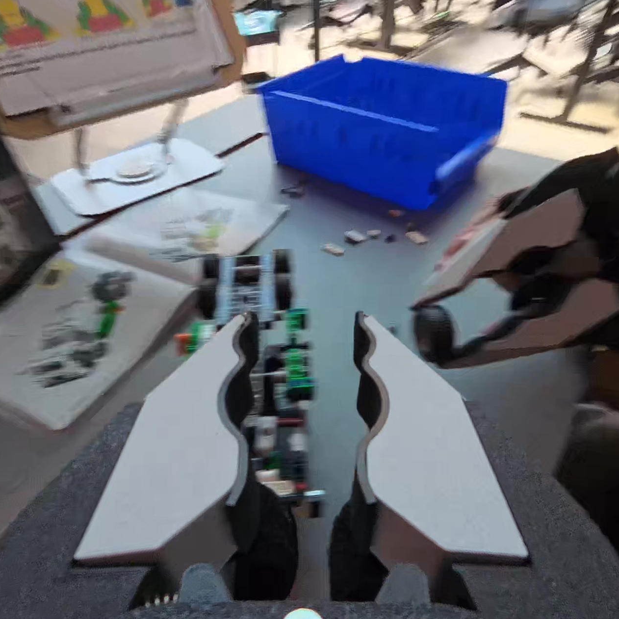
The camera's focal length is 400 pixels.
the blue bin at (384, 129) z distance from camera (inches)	19.7
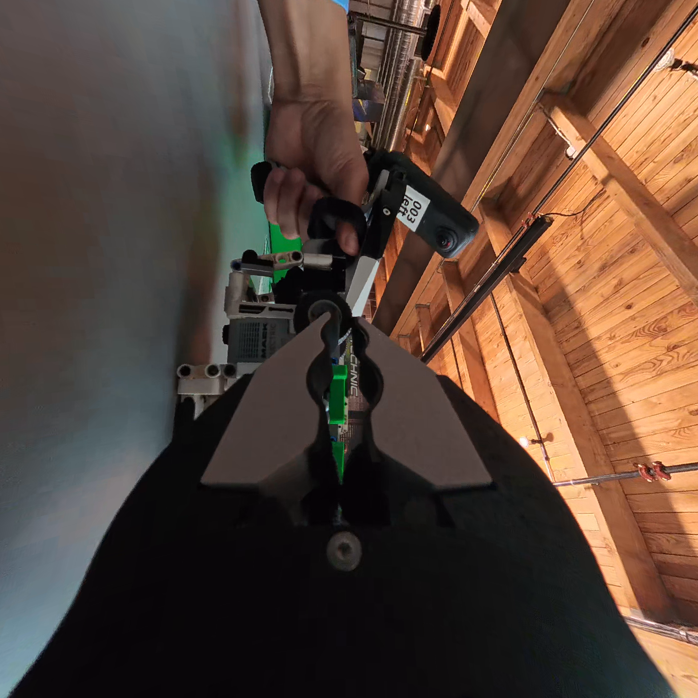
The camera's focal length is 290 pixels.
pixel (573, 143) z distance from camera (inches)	107.4
